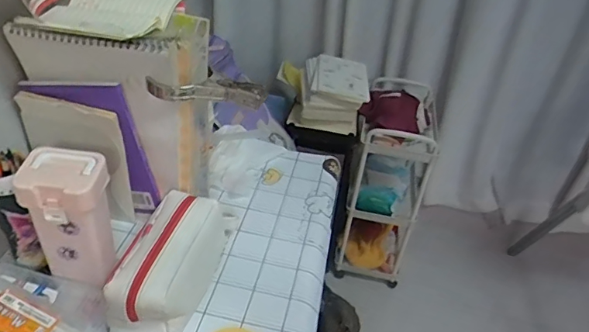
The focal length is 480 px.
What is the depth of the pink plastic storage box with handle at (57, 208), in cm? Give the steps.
Edges: (63, 148), (63, 277)
Actual size: about 15.0 cm
Size in pixels = 277 - 148 = 129 px
Depth = focal length * actual size / size in pixels = 480 * 15.0 / 129 = 55.8 cm
